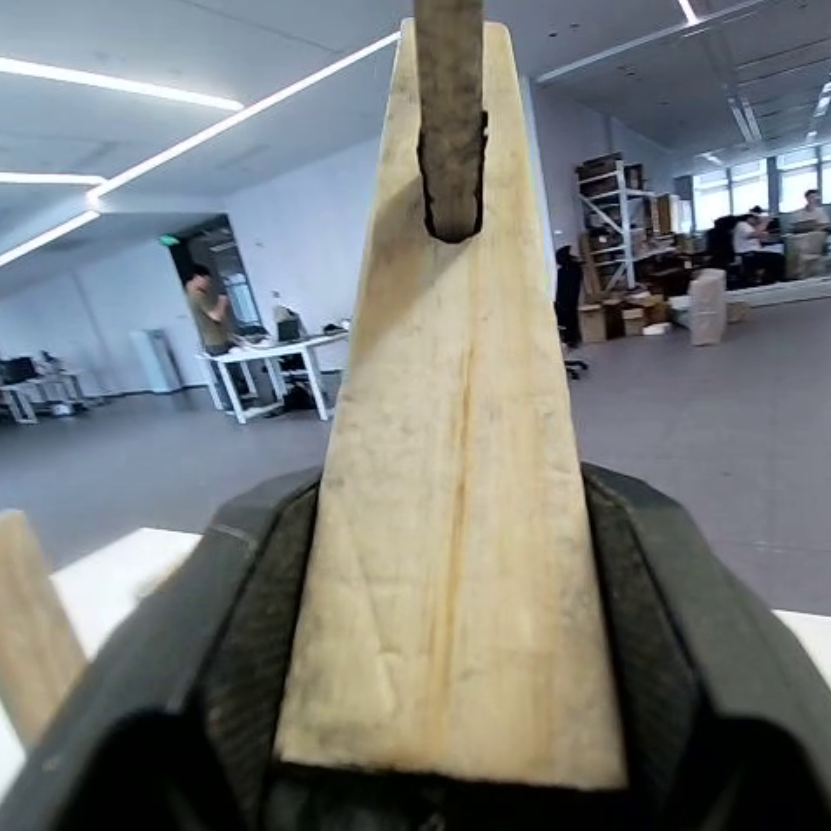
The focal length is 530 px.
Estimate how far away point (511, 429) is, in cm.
8.6
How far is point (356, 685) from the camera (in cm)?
6.7
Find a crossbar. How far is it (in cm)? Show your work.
Pixel: (450, 115)
Edge pixels: (419, 119), (484, 118)
Size in pixels = √((484 − 419)² + (119 − 118)²) = 65 px
Physical size ≈ 1.1 cm
Depth = focal length × physical size / size in pixels = 530 × 1.1 / 65 = 9.0 cm
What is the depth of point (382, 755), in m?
0.064
